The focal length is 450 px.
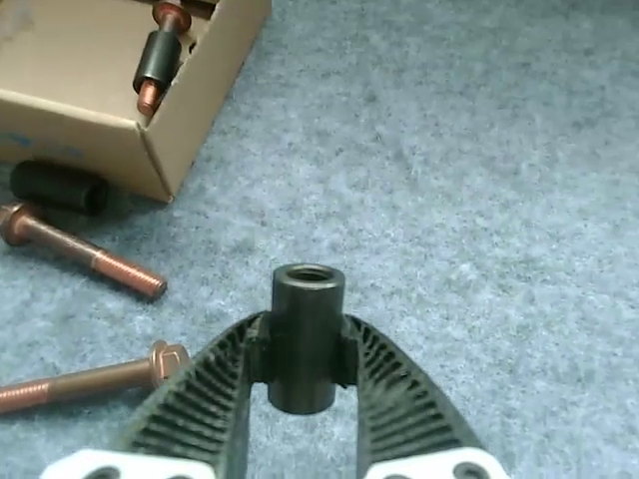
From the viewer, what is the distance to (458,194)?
219 mm

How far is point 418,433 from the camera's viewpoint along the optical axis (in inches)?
3.27

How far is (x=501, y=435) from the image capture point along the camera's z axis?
6.63 inches

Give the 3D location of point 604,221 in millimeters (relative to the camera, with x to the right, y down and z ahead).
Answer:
(131, -9, 217)

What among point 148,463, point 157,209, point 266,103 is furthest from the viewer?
point 266,103

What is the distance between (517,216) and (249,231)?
0.415 ft

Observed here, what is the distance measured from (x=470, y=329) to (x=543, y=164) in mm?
101

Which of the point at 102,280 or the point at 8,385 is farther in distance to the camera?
the point at 102,280

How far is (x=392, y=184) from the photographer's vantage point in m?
0.219

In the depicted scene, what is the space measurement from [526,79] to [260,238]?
0.180 m

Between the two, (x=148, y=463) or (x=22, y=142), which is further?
(x=22, y=142)

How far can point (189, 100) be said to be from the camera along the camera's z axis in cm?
19.4

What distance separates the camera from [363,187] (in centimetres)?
21.7

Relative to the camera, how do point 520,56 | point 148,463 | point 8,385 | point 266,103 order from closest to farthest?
point 148,463 → point 8,385 → point 266,103 → point 520,56

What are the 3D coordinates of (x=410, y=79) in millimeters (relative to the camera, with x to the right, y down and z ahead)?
(45, -90, 254)

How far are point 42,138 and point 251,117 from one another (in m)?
0.094

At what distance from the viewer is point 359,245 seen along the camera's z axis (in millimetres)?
202

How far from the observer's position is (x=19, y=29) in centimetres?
25.1

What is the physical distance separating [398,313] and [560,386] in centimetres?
6.8

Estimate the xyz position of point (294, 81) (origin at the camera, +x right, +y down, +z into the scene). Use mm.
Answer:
(-20, -87, 248)

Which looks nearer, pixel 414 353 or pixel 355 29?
pixel 414 353

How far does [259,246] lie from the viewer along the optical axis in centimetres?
19.9

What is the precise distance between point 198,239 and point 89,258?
1.69 inches
